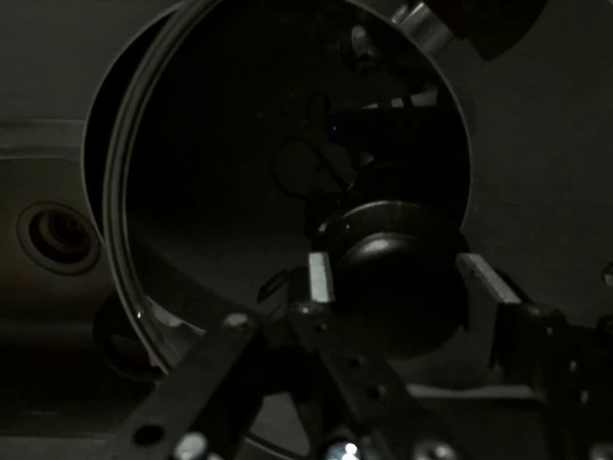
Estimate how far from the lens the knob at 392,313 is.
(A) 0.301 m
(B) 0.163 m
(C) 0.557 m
(B)

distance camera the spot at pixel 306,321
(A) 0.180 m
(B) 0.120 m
(B)

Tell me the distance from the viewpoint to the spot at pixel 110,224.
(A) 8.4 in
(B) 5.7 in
(A)

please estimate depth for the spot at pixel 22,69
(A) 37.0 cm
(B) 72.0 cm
(A)

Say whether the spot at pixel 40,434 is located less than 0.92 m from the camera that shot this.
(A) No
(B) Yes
(B)

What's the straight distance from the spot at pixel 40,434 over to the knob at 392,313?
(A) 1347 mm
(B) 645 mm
(B)

